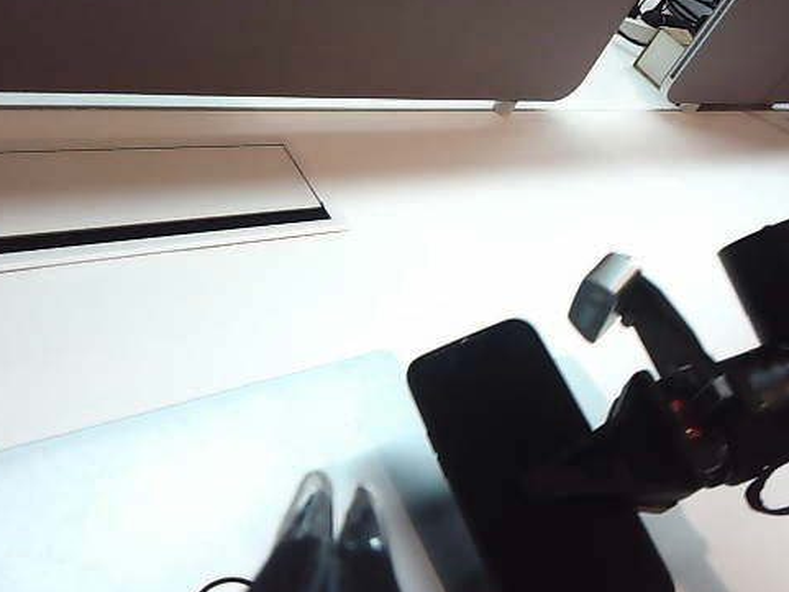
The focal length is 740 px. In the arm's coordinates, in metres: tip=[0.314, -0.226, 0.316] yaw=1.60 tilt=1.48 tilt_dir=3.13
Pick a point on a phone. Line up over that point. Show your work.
Phone: at (492, 397)
Going straight down, the gripper lands: below the image
Error right in the image: about 0.132 m
Error up in the image: about 0.224 m
Image right, in the arm's axes = (cos(yaw), sin(yaw)) = (cos(1.60), sin(1.60)) = (-0.029, 1.000)
Image up, in the arm's axes = (-sin(yaw), cos(yaw)) = (-1.000, -0.029)
Move = error right * image right + error up * image up = 0.132 * (-0.029, 1.000) + 0.224 * (-1.000, -0.029) = (-0.228, 0.126) m
New position = tip + move = (0.314, -0.226) + (-0.228, 0.126) = (0.086, -0.100) m
Distance to move = sqrt((-0.228)^2 + 0.126^2) = 0.260 m
Lined up already (within 0.02 m)? 0.260 >= 0.02, so no
